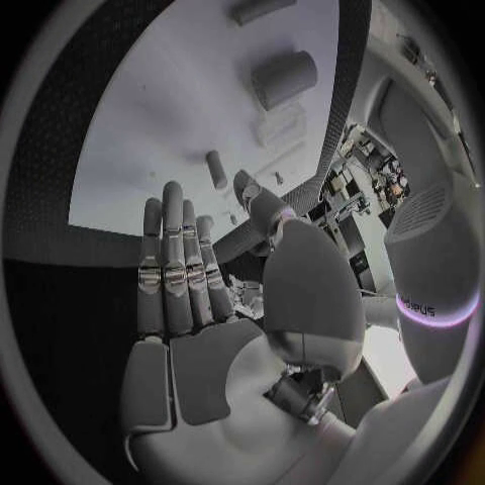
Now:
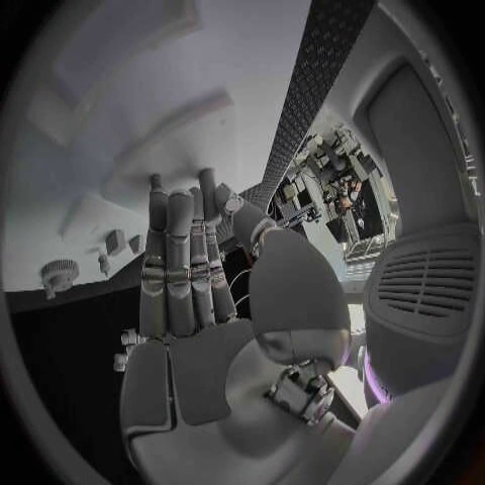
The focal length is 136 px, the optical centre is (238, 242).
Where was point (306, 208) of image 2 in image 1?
[354, 198]
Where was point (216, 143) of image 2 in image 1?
[298, 158]
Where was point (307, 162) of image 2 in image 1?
[353, 151]
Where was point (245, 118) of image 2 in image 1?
[309, 147]
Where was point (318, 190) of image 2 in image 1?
[367, 179]
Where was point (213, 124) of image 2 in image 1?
[299, 151]
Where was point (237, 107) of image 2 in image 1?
[307, 144]
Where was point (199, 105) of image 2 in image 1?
[296, 146]
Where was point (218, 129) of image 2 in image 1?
[300, 153]
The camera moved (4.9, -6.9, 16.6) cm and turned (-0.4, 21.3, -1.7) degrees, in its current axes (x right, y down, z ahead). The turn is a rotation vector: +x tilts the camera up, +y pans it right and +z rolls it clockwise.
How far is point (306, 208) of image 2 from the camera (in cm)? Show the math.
Match in image 1: (354, 198)
Lens distortion: too large to triangulate
Depth ≈ 123.5 cm
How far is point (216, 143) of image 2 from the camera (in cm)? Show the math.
Match in image 1: (298, 158)
Lens distortion: too large to triangulate
Depth ≈ 10.7 cm
